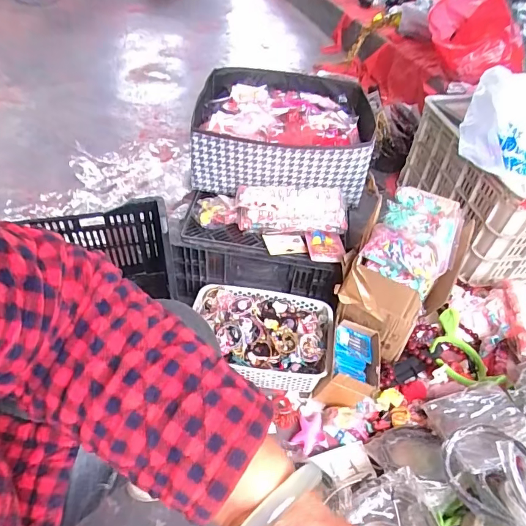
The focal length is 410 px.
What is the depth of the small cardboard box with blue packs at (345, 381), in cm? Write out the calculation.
Opposite edges: (346, 320), (346, 406)
Actual size ~ 17.3 cm
Size in pixels = 406 - 320 = 86 px
Depth = focal length * actual size / size in pixels = 410 * 17.3 / 86 = 82.5 cm
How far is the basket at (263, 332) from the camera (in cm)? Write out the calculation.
Opposite edges: (192, 308), (332, 309)
Actual size ~ 29.7 cm
Size in pixels = sqrt((332 - 192)**2 + (309 - 308)**2) = 140 px
Depth = focal length * actual size / size in pixels = 410 * 29.7 / 140 = 87.0 cm
